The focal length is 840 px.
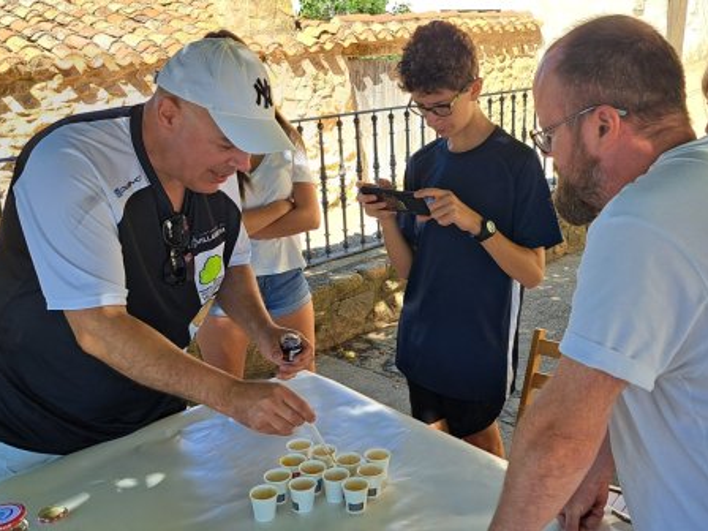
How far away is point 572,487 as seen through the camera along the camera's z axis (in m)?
1.32

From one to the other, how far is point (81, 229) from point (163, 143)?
0.94ft

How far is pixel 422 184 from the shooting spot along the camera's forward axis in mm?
2785

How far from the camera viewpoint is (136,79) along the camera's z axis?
8725 millimetres

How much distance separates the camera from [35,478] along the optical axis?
1.97 meters

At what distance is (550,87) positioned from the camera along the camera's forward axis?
1.39 metres

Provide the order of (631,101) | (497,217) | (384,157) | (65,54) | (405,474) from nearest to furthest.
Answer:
(631,101), (405,474), (497,217), (65,54), (384,157)

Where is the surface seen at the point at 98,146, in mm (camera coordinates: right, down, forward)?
(-568, -268, 1951)

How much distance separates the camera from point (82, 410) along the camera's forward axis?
82.4 inches

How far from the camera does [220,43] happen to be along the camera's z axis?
196cm

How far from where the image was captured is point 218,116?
1902 mm

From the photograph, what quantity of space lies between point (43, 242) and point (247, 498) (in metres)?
0.70

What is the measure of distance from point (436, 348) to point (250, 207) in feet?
3.49

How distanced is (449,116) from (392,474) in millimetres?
1163

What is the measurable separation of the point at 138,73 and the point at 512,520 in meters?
8.05

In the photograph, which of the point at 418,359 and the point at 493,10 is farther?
the point at 493,10

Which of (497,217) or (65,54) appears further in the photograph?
(65,54)

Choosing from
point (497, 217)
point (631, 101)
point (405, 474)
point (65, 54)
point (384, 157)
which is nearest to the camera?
point (631, 101)

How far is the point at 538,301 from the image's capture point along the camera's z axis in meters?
5.89

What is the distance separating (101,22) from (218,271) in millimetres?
7527

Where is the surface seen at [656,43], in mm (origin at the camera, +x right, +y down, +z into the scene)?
(502, -370, 1345)

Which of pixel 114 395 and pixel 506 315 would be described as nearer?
pixel 114 395

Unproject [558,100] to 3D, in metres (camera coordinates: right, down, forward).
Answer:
(0.34, -0.28, 1.38)
